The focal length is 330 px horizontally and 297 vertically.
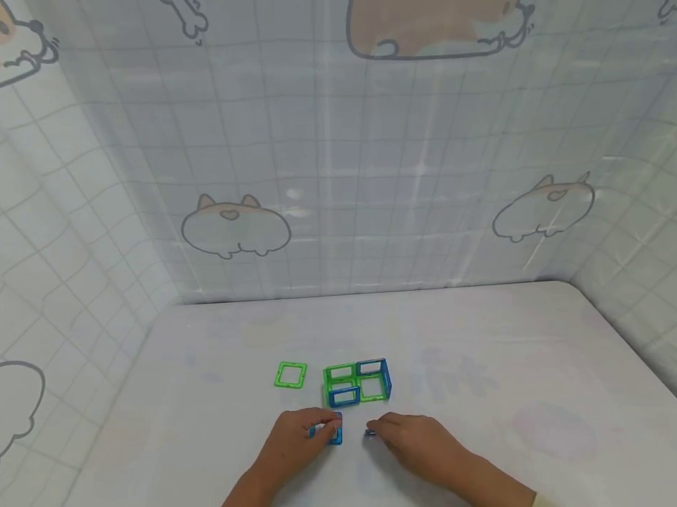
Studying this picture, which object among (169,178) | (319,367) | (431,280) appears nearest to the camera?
(169,178)

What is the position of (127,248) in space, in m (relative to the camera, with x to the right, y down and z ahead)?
(-0.410, -0.010, 0.627)

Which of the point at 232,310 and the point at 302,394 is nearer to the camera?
the point at 302,394

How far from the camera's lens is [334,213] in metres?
0.615

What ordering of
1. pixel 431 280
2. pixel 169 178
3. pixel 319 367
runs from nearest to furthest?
pixel 169 178 → pixel 319 367 → pixel 431 280

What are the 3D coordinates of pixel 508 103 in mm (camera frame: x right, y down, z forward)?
(253, -247, 493)

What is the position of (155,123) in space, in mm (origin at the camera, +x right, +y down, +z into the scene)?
(-272, -214, 481)

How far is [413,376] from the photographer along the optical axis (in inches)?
25.01

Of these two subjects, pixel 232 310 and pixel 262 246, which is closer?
pixel 262 246

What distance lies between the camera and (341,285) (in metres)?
0.781

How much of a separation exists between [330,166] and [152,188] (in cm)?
31.6

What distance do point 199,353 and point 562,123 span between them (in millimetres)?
804

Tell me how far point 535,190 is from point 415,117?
11.54 inches

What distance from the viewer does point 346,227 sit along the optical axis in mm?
644

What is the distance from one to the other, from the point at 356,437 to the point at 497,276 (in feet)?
1.659

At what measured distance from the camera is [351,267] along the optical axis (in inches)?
28.73

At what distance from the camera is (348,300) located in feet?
2.607

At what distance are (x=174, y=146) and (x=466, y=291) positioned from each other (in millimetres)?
707

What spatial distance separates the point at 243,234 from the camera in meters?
0.635

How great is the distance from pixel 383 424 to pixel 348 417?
0.112 meters

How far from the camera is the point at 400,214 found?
0.623 meters

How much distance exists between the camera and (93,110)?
0.472 metres
